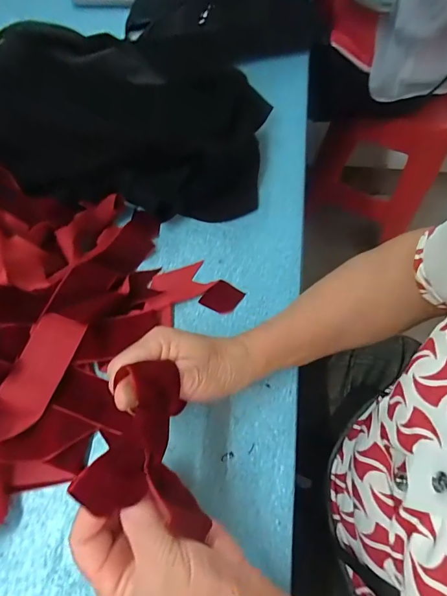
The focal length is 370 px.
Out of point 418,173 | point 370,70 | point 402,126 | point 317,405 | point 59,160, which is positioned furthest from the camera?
point 418,173

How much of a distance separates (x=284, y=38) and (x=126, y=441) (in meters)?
0.563

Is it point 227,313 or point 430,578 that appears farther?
point 227,313

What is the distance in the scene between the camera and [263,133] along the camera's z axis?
46.8cm

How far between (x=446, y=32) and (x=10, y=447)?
837mm

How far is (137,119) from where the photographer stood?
0.381 m

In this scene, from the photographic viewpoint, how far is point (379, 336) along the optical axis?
13.79 inches

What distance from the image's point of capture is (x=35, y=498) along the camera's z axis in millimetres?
303

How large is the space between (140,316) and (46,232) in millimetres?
122

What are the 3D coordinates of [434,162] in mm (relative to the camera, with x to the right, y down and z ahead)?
(544, -348, 952)

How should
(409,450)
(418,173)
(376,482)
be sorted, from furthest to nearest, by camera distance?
1. (418,173)
2. (376,482)
3. (409,450)

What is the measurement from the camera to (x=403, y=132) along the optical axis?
860 millimetres

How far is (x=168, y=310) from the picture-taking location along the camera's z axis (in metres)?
0.369

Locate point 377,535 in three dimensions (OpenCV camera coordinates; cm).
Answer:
(12.7, 19.6, 30.5)

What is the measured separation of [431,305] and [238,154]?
0.837 ft

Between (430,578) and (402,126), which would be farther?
(402,126)

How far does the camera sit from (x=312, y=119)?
2.696 ft

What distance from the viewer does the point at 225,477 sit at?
12.29 inches

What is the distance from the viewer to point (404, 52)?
0.639m

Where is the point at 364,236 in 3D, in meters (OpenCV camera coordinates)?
(0.473, -0.208, 1.240)

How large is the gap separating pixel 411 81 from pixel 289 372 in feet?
2.158

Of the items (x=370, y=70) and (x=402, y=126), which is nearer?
(x=370, y=70)

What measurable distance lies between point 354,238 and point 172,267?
1009 mm
